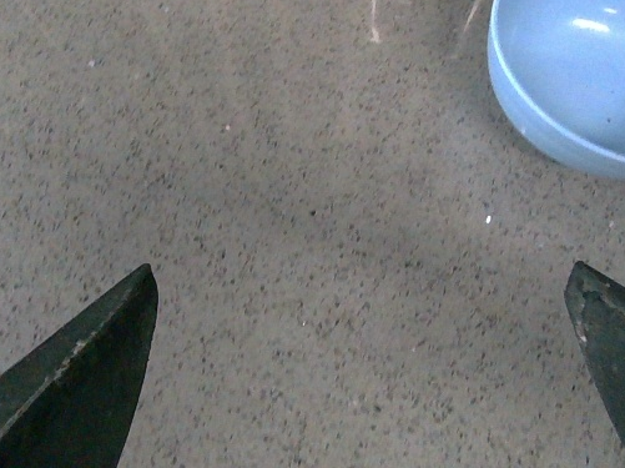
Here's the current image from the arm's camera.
Query: To get my fingers lined up with the blue bowl near (609, 56), which way and how far do I move sideways?
Result: 16.6 cm right.
Query: If the hand keeps moving straight where it points, how far until the fingertips are level with the blue bowl near (609, 56)?
Result: Around 20.5 cm.
